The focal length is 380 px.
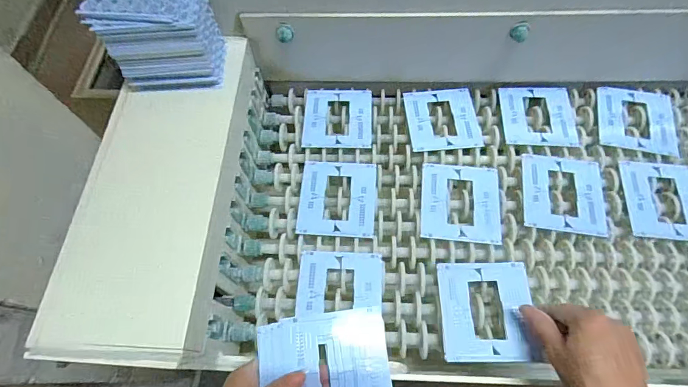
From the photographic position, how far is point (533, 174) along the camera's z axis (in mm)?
517

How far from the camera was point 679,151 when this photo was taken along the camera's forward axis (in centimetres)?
52.9

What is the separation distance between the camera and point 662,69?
0.563 m

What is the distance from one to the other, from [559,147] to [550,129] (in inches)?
1.19

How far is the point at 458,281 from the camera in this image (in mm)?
453

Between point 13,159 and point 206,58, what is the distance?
399 millimetres

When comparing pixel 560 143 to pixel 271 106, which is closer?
pixel 560 143

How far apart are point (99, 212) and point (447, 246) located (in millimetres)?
405

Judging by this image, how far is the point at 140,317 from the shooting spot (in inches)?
16.20

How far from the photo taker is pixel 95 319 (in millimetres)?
388

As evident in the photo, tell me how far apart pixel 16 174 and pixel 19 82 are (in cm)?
14.6

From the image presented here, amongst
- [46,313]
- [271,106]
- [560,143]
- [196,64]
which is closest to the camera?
[46,313]

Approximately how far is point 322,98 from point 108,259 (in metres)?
0.356

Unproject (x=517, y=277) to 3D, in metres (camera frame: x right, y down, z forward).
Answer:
(0.203, 0.099, 0.446)

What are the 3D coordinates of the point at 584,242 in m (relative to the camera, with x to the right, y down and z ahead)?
(0.308, 0.063, 0.486)

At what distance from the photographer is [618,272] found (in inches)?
18.51

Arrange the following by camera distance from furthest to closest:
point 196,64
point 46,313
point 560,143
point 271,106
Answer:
point 271,106 → point 560,143 → point 196,64 → point 46,313

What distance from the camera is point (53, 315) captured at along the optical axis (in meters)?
0.372

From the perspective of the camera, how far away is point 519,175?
53.0 centimetres

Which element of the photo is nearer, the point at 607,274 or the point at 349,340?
the point at 349,340

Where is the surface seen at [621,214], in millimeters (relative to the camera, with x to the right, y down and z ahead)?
(359, 27, 493)

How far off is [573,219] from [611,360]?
7.99 inches

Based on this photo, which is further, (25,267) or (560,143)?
(25,267)
